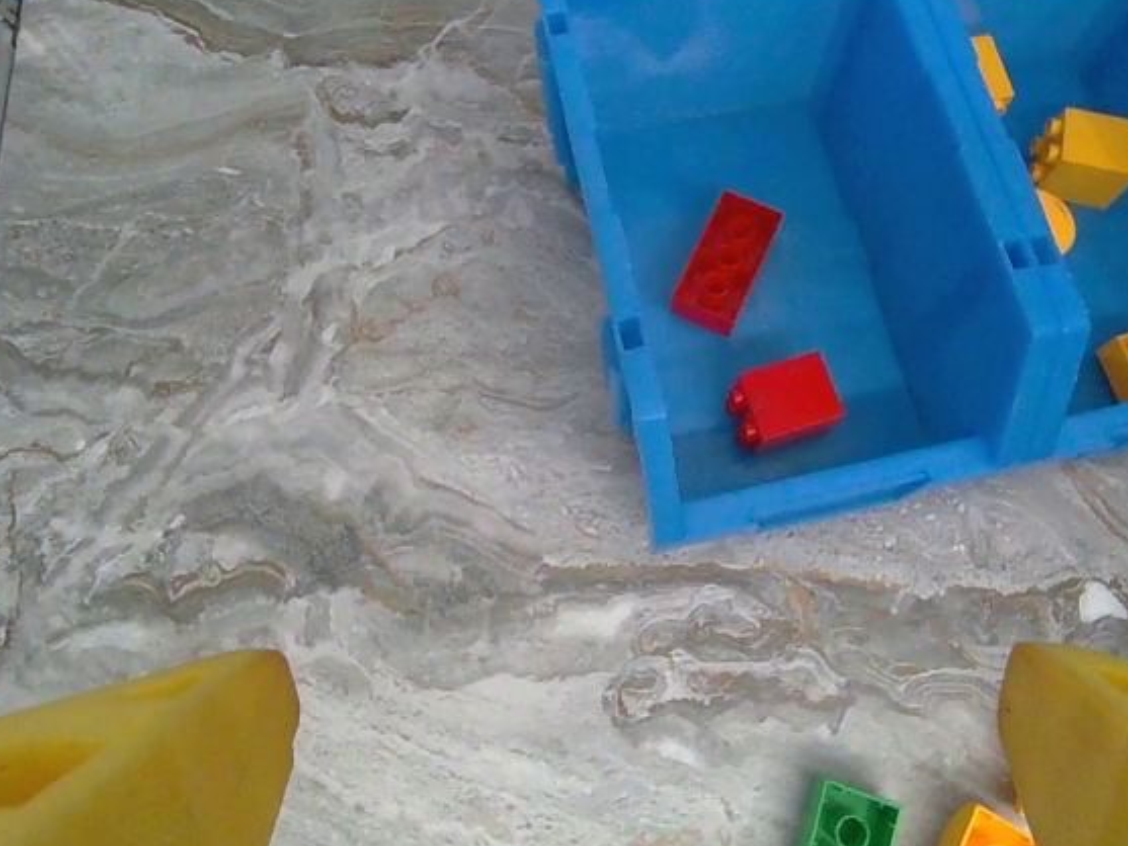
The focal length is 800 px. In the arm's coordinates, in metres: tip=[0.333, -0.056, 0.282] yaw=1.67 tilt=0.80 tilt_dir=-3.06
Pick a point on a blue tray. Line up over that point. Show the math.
Blue tray: pixel (778, 59)
Going straight down, the gripper lands at: (636, 687)
Error right in the picture ≈ 0.071 m
Error up in the picture ≈ 0.293 m
Picture right, in the arm's axes = (cos(yaw), sin(yaw)) = (cos(1.67), sin(1.67)) = (-0.099, 0.995)
Picture up, in the arm's axes = (-sin(yaw), cos(yaw)) = (-0.995, -0.099)
Move = error right × picture right + error up × picture up = 0.071 × (-0.099, 0.995) + 0.293 × (-0.995, -0.099) = (-0.299, 0.042) m
New position = tip + move = (0.333, -0.056) + (-0.299, 0.042) = (0.034, -0.014) m
Distance to move = √((-0.299)² + 0.042²) = 0.302 m
Lined up to begin with (within 0.02 m)? 0.302 ≥ 0.02, so no
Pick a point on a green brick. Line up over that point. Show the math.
Green brick: pixel (851, 826)
Going straight down, the gripper lands at: (636, 687)
Error right in the picture ≈ 0.085 m
Error up in the picture ≈ -0.053 m
Picture right, in the arm's axes = (cos(yaw), sin(yaw)) = (cos(1.67), sin(1.67)) = (-0.099, 0.995)
Picture up, in the arm's axes = (-sin(yaw), cos(yaw)) = (-0.995, -0.099)
Move = error right × picture right + error up × picture up = 0.085 × (-0.099, 0.995) + (-0.053) × (-0.995, -0.099) = (0.044, 0.090) m
New position = tip + move = (0.333, -0.056) + (0.044, 0.090) = (0.377, 0.034) m
Distance to move = √(0.044² + 0.090²) = 0.100 m
Lined up to begin with (within 0.02 m)? 0.100 ≥ 0.02, so no
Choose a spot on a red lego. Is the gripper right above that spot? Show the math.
Red lego: pixel (742, 225)
Going straight down, the gripper lands at: (636, 687)
Error right in the picture ≈ 0.051 m
Error up in the picture ≈ 0.211 m
Picture right, in the arm's axes = (cos(yaw), sin(yaw)) = (cos(1.67), sin(1.67)) = (-0.099, 0.995)
Picture up, in the arm's axes = (-sin(yaw), cos(yaw)) = (-0.995, -0.099)
Move = error right × picture right + error up × picture up = 0.051 × (-0.099, 0.995) + 0.211 × (-0.995, -0.099) = (-0.215, 0.030) m
New position = tip + move = (0.333, -0.056) + (-0.215, 0.030) = (0.118, -0.026) m
Distance to move = √((-0.215)² + 0.030²) = 0.217 m
Lined up (within 0.02 m)? 0.217 ≥ 0.02, so no
